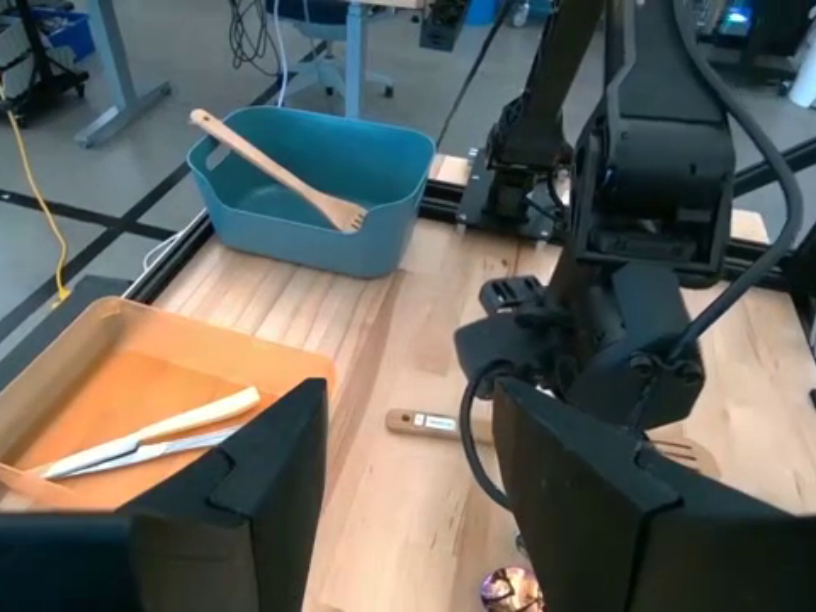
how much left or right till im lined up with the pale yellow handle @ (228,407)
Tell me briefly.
About 5.4 inches to the left, I think.
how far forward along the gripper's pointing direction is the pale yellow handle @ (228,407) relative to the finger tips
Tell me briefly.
It's 13.8 inches.
